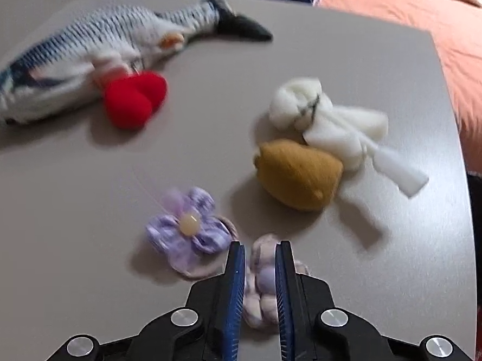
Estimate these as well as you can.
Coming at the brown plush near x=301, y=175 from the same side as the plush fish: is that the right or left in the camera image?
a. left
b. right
a
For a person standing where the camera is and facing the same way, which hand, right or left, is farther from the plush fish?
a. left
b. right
b
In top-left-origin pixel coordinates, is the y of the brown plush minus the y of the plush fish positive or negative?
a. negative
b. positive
b
